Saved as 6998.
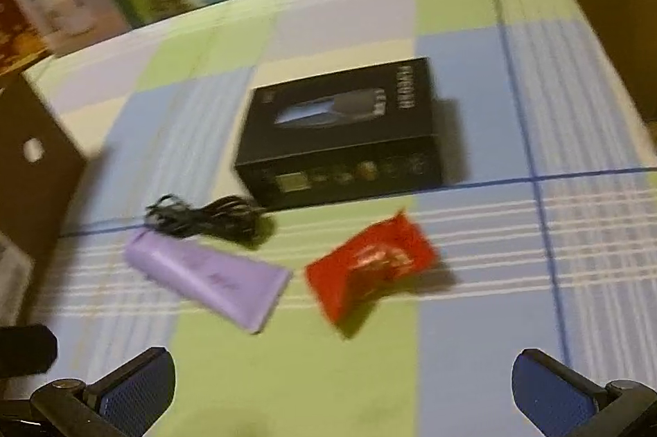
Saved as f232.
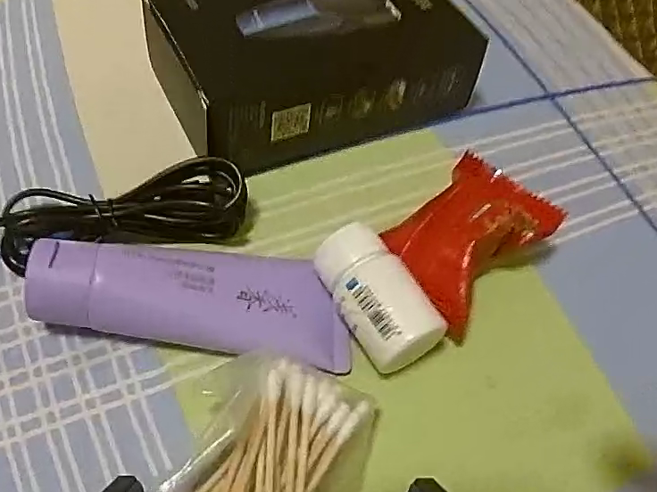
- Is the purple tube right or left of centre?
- Left
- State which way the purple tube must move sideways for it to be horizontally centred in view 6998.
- Right
